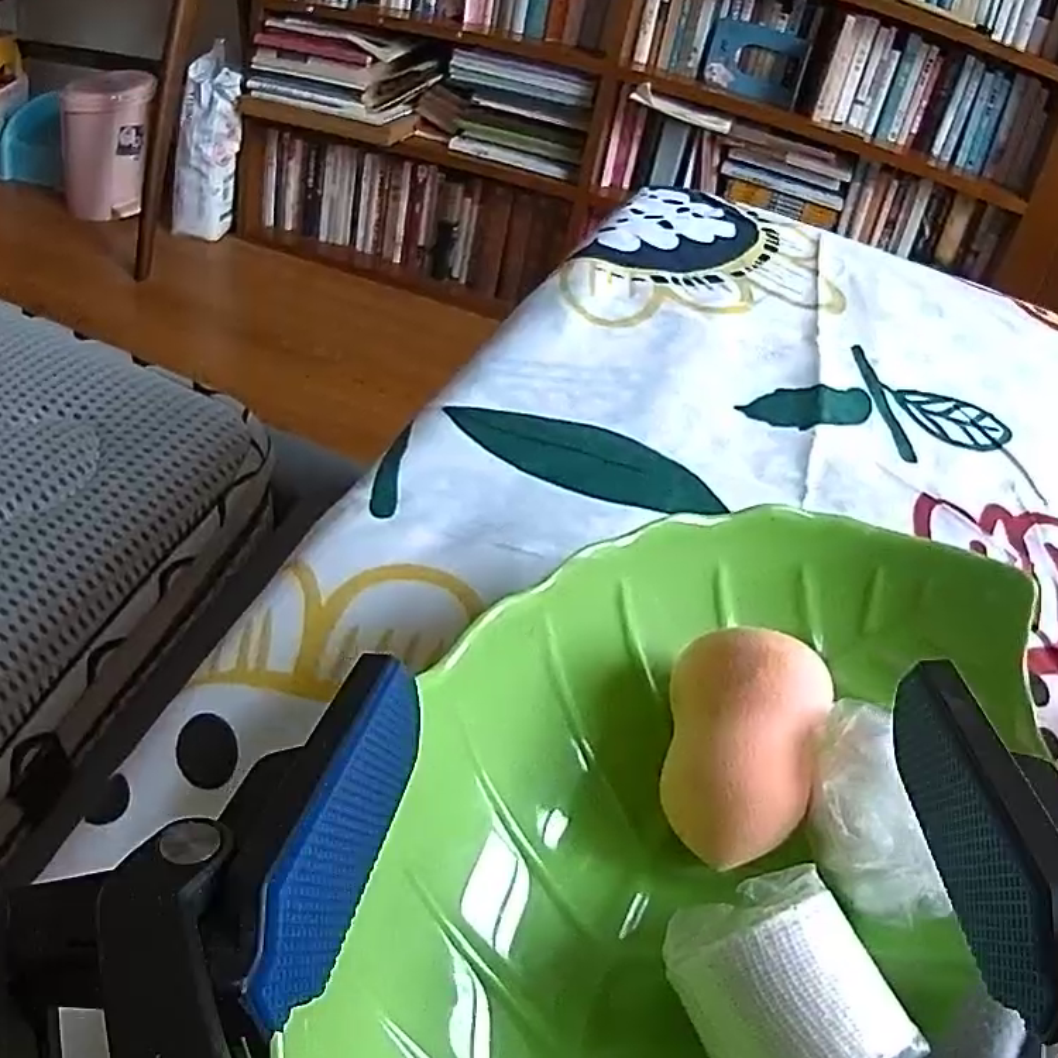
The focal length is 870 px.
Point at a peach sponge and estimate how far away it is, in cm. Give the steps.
Location: (742, 762)
Edge pixels: (670, 741), (816, 756)
Apparent size = √((816 − 670)² + (756 − 741)²) = 147 px
Real size ≈ 3.2 cm
Distance = focal length × real size ÷ apparent size = 870 × 3.2 ÷ 147 = 18.9 cm
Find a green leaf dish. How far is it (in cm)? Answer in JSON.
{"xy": [481, 896], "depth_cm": 15.8}
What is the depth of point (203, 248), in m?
1.752
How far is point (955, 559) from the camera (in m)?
0.230
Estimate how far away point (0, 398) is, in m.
0.670
